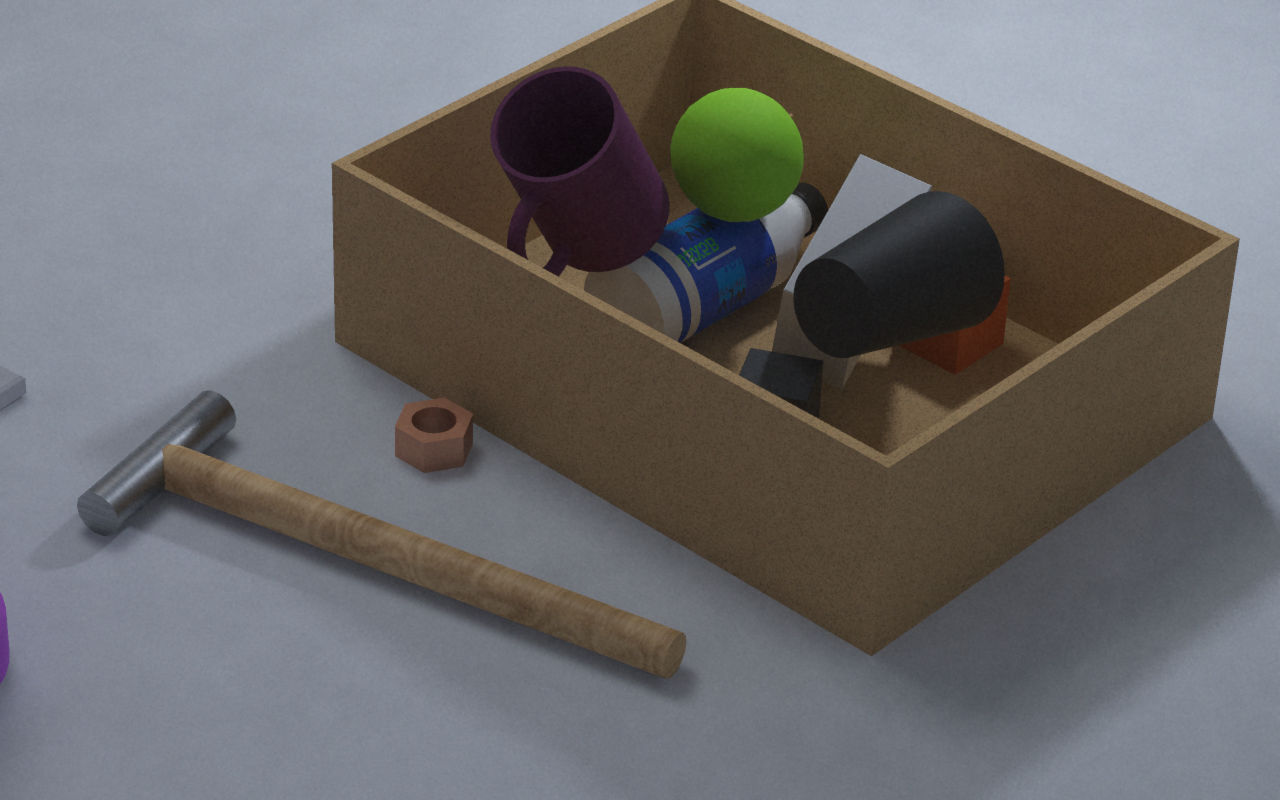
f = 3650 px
The mug at (591, 198) appears at a camera distance of 1.98 meters.
Going straight from the bottle at (710, 266) to the mug at (591, 198) covers 0.11 meters.
The image puts the bottle at (710, 266) at a depth of 2.07 meters.
